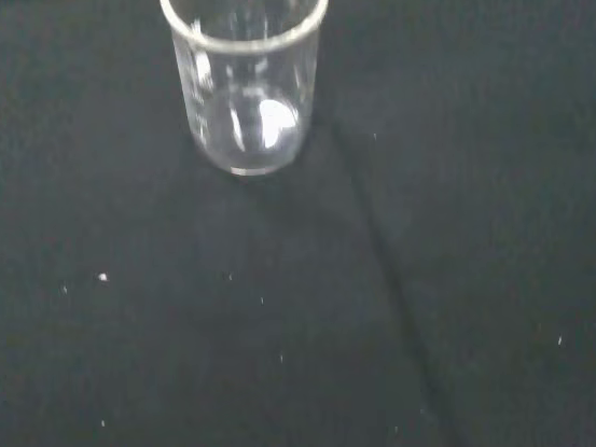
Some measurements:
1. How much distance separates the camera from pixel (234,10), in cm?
It's roughly 31.9 cm from the lens.
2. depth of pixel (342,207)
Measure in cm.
About 33.6 cm from the camera.
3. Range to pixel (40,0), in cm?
I'd estimate 39.8 cm.
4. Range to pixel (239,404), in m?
0.289 m, roughly.
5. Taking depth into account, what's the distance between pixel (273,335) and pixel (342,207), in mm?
roughly 76 mm
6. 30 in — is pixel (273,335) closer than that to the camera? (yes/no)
Yes.
